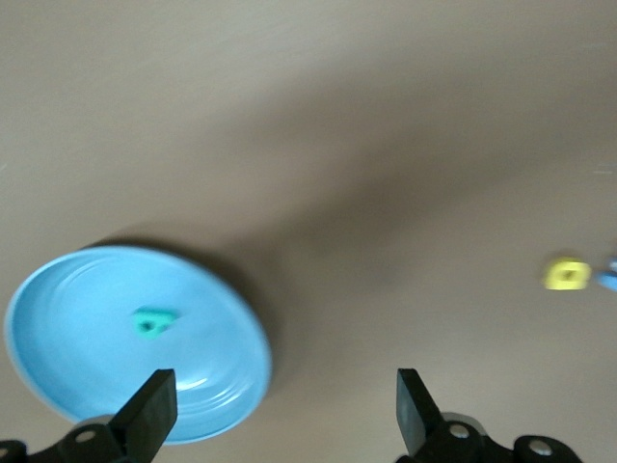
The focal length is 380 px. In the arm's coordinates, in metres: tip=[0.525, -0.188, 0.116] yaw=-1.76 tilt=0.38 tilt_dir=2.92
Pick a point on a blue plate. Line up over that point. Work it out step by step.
Blue plate: pixel (106, 315)
Spot straight below the gripper: (298, 243)
Gap right in the image ≈ -0.156 m
Gap up in the image ≈ -0.059 m
Image right, in the arm's axes = (cos(yaw), sin(yaw)) = (cos(-1.76), sin(-1.76)) = (-0.188, -0.982)
Image up, in the arm's axes = (-sin(yaw), cos(yaw)) = (0.982, -0.188)
Move = gap right × image right + gap up × image up = -0.156 × (-0.188, -0.982) + (-0.059) × (0.982, -0.188) = (-0.029, 0.164) m
New position = tip + move = (0.525, -0.188) + (-0.029, 0.164) = (0.496, -0.024) m
Length of the move = √((-0.029)² + 0.164²) = 0.167 m
Lined up before the move (within 0.02 m)? 0.167 ≥ 0.02, so no
